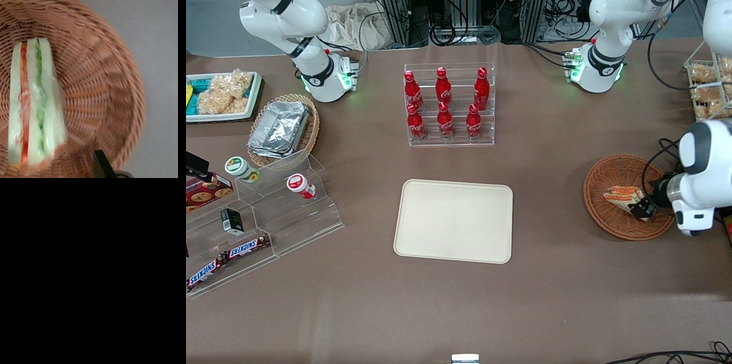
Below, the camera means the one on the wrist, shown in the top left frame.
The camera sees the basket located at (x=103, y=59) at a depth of 23.3 cm.
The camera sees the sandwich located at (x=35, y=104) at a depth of 19.4 cm.
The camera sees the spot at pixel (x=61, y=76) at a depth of 25.8 cm.
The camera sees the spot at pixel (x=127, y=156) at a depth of 24.1 cm.
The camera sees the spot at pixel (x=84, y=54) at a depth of 24.1 cm.
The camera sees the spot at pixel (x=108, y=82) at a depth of 25.0 cm.
